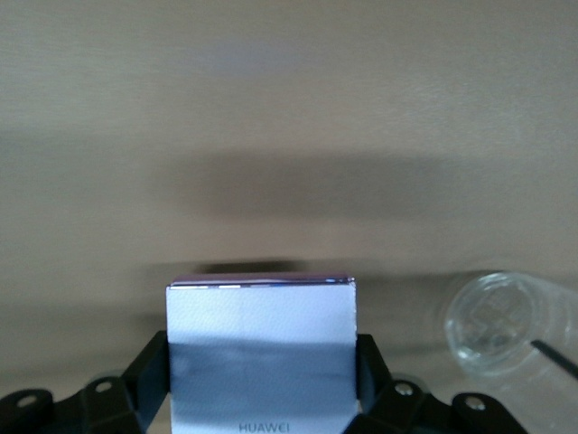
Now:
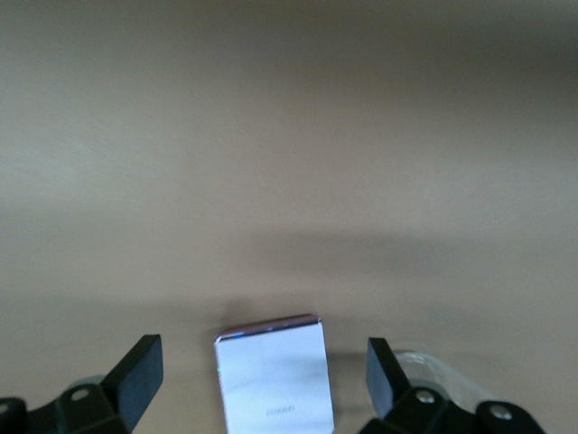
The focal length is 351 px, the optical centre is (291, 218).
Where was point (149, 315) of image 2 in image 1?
[113, 225]
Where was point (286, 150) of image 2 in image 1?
out of view
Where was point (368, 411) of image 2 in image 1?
[437, 354]
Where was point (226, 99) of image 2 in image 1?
out of view
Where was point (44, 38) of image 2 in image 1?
out of view
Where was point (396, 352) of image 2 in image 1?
[481, 274]
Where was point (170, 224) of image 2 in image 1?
[133, 72]
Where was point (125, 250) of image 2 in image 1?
[59, 117]
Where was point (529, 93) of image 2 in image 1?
out of view
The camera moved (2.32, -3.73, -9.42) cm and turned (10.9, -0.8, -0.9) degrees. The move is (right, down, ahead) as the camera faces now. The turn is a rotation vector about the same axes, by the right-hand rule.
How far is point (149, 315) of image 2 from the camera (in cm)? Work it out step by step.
Match in image 1: (113, 225)
Lens distortion: small
Without the rotation = (113, 225) rotated by (-10.9, 0.8, 0.9) degrees = (115, 290)
Shift in x = 115 - 149 = -34 px
Pixels from centre = 115 - 291 = -176 px
Depth = (focal length × move right - pixels from centre × move ahead) / shift = (351 × 2.32 - (-176) × (-9.42)) / (-34) = (814.32 - 1657.92) / (-34) = -843.6 / (-34) = 24.8 cm
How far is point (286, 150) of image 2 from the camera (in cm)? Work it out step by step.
Match in image 1: out of view, so can't triangulate
Estimated depth ≈ 25.6 cm
